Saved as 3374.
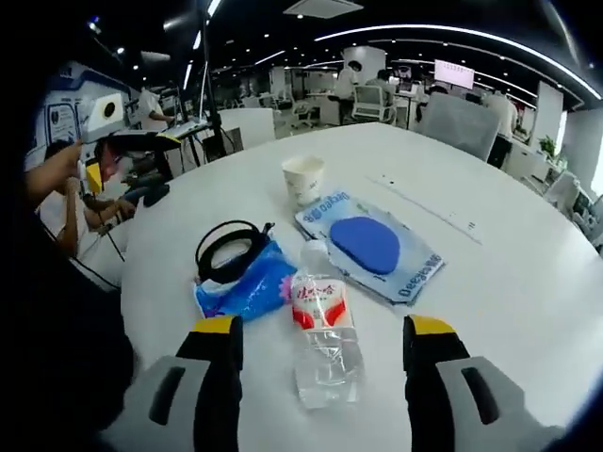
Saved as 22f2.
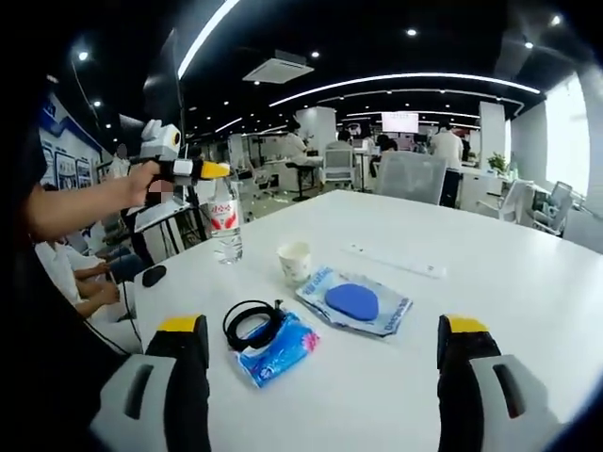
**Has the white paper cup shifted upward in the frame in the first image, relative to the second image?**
yes

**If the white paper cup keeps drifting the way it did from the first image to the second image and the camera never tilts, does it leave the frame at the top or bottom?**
bottom

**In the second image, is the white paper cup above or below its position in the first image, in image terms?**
below

